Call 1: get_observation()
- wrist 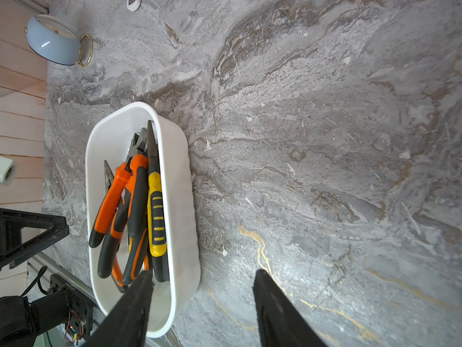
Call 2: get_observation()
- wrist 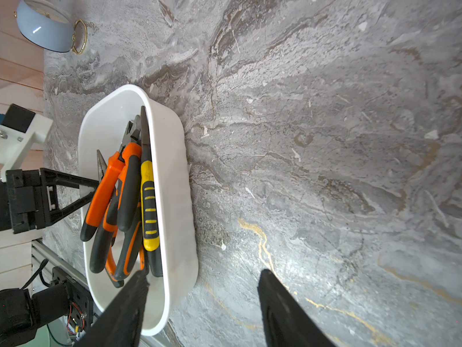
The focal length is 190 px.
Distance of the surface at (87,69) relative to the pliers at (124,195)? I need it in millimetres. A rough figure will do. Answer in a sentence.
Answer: The pliers at (124,195) and the surface at (87,69) are 342 mm apart.
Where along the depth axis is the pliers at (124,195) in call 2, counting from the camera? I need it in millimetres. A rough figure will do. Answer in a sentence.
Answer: The z-distance from the camera to the pliers at (124,195) in call 2 is 185 mm.
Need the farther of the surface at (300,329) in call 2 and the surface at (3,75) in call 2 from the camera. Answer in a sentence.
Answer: Of the surface at (300,329) in call 2 and the surface at (3,75) in call 2, the one farther from the camera is the surface at (3,75) in call 2.
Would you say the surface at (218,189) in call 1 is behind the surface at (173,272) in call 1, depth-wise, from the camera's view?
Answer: Yes
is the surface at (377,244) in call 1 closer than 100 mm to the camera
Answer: No
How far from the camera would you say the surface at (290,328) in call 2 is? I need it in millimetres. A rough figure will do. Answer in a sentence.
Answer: Along the camera's viewing axis, the surface at (290,328) in call 2 is 68 mm out.
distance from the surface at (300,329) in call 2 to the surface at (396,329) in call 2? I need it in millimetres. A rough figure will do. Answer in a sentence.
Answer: The 3D distance between the surface at (300,329) in call 2 and the surface at (396,329) in call 2 comes to 141 mm.
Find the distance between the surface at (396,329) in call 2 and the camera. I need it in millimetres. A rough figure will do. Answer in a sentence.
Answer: In camera coordinates, the surface at (396,329) in call 2 has a depth of 155 mm.
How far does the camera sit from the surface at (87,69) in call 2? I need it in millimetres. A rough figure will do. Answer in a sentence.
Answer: The scene depth at the surface at (87,69) in call 2 is 363 mm.
